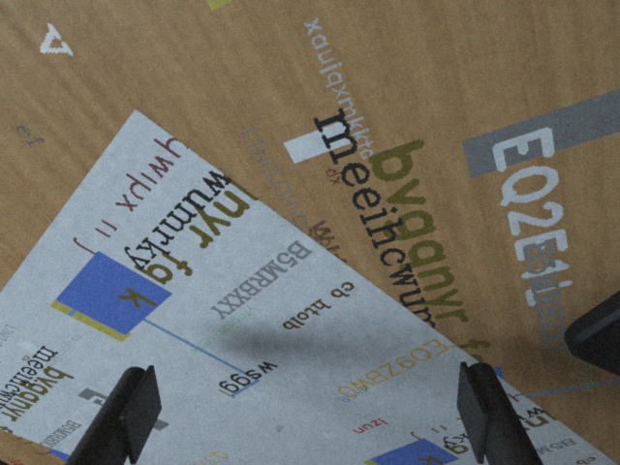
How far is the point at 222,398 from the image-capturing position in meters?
0.208

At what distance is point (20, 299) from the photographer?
17.0 cm

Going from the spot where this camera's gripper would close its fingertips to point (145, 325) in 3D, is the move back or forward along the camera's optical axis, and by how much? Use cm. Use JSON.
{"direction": "forward", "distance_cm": 2.6}

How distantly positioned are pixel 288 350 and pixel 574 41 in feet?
0.445

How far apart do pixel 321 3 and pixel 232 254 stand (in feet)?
0.261

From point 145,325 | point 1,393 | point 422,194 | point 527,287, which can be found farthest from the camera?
point 1,393

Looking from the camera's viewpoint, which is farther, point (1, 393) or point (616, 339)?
point (1, 393)

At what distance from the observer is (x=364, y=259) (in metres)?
0.148

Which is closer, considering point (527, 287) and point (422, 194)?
point (422, 194)

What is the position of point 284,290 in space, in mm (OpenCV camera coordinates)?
(-9, 20, 159)

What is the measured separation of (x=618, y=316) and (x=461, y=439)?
105 mm

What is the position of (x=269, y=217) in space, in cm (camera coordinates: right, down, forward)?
(-1.2, -0.4, 13.9)

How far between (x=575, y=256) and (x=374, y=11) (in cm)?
9.6

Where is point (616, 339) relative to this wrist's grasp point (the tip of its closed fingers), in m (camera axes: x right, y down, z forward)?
(0.102, -0.014, 0.004)

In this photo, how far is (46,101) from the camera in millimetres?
118

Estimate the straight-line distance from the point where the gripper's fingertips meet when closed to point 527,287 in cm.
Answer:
7.9

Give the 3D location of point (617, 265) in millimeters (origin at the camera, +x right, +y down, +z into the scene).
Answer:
(95, 10, 144)

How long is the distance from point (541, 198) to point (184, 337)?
5.23 inches

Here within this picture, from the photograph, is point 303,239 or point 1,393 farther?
point 1,393

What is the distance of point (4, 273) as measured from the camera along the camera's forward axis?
0.162 m

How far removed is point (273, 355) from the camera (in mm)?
184

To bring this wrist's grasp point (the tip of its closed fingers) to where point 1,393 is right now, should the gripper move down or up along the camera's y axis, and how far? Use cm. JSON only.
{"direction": "down", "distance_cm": 2.5}

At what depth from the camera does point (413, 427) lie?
0.215 metres

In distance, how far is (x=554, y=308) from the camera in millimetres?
158

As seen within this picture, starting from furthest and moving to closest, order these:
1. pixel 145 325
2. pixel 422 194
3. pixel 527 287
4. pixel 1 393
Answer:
pixel 1 393 → pixel 145 325 → pixel 527 287 → pixel 422 194

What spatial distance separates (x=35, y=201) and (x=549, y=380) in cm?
19.5

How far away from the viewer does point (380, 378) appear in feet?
0.624
